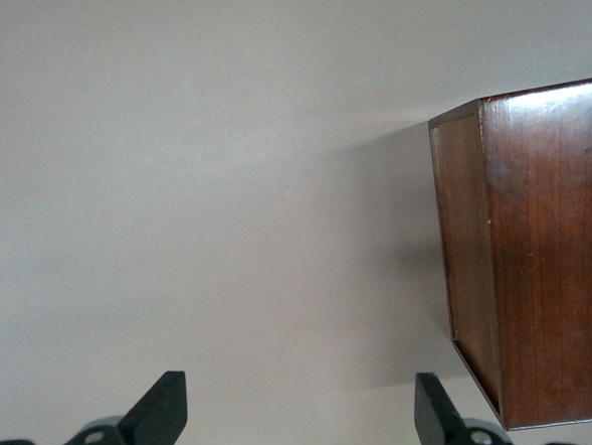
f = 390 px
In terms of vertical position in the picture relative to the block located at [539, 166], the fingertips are further down.
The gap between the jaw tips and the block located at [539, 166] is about 314 mm.
